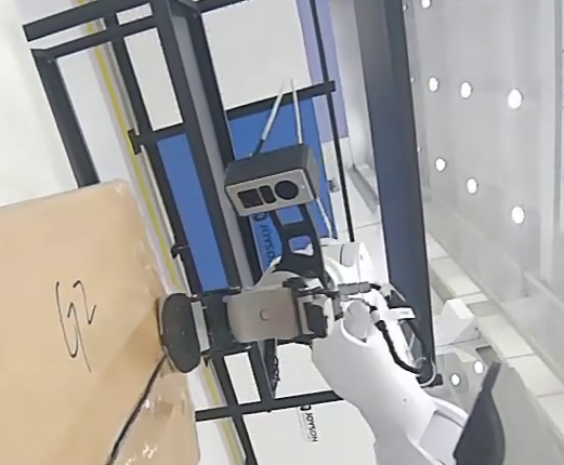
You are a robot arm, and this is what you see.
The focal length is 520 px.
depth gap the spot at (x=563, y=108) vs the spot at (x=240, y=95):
2.2 meters
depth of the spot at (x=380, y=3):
0.9 meters
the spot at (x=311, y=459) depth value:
3.2 meters
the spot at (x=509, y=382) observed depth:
0.1 meters
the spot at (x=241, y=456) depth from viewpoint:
3.3 meters
